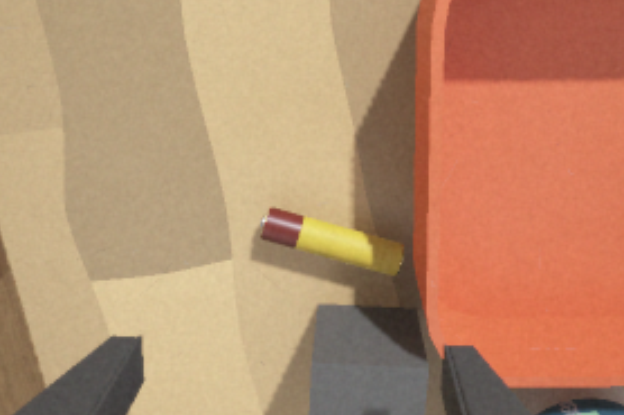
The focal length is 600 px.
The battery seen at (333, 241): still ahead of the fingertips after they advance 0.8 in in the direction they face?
yes

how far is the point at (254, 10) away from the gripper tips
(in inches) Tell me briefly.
Approximately 3.9 in.

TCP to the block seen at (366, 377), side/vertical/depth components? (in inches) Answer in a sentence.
0.7 in right, 1.0 in down and 1.1 in forward to get there.

